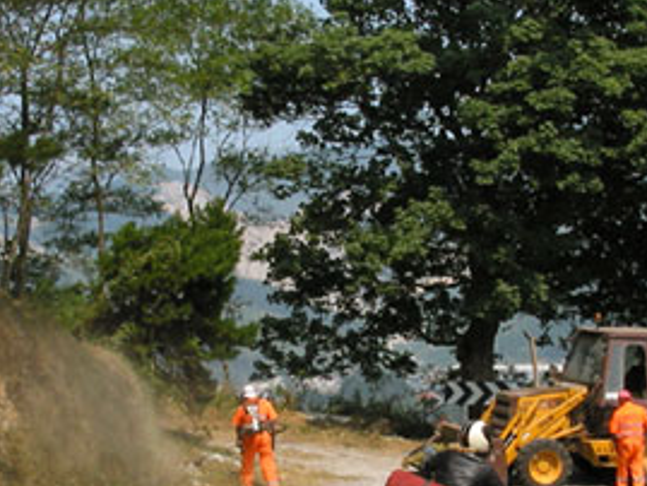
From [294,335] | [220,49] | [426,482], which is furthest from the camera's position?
[294,335]

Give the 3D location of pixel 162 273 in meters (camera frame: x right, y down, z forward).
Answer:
(-2.91, 0.55, 25.78)

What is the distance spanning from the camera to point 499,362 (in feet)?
110

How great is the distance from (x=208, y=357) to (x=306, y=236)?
6519 mm

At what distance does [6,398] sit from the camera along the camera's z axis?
19259 millimetres

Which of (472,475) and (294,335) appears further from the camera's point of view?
(294,335)

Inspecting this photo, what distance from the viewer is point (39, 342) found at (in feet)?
69.6

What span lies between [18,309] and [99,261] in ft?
16.0

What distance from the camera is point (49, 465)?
18.7 m

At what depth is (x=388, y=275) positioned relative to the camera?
3130 cm

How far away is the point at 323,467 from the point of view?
25.8m

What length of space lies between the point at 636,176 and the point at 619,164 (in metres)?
0.99

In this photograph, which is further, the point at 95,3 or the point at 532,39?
the point at 532,39

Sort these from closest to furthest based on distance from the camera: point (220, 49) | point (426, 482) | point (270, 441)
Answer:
point (426, 482), point (270, 441), point (220, 49)

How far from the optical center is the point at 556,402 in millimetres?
23353

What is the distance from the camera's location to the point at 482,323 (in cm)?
3162

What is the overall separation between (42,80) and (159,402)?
6.79 m

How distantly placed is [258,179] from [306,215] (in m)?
5.77

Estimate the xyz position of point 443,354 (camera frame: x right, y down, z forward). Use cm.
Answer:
(287, 267, 3353)

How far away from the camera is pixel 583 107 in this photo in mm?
29733

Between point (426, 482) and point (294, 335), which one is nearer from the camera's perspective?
point (426, 482)

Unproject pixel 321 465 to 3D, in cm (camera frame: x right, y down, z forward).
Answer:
(-4, 411, 2606)

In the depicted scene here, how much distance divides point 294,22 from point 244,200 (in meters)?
8.35
